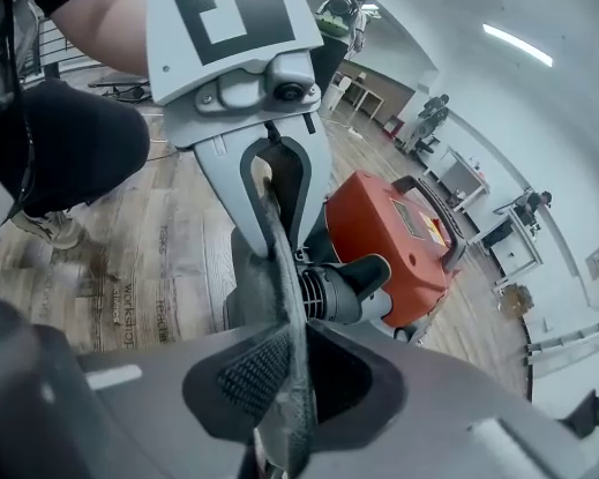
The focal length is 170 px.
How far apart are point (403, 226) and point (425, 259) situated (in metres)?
0.04

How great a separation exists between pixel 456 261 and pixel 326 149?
0.19 metres

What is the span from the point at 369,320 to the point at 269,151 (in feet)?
0.66

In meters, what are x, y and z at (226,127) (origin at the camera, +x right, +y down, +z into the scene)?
(-0.045, -0.069, 0.092)

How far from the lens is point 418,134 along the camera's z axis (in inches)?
127.40

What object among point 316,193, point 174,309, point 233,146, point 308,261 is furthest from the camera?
point 174,309

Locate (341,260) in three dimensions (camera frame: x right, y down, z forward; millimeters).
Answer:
(46, 23, 189)

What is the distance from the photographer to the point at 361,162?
1.60 metres

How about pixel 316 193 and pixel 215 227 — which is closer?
pixel 316 193

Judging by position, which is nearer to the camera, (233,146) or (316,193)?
(233,146)

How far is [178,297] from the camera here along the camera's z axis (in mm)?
400

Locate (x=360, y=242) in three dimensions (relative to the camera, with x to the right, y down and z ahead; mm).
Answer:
(63, 4, 172)

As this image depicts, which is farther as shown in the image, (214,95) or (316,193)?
(316,193)

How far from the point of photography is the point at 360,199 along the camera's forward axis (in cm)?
18.1

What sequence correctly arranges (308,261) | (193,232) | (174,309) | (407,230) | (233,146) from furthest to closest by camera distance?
(193,232)
(174,309)
(308,261)
(407,230)
(233,146)

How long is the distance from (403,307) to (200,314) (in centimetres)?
46.0

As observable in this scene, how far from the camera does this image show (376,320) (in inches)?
7.29

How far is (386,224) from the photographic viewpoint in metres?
0.15

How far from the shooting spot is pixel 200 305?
41.6cm

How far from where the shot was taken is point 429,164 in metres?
3.38

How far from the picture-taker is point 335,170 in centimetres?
121.0

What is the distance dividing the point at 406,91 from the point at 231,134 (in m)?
5.78

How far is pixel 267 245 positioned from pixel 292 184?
0.05m
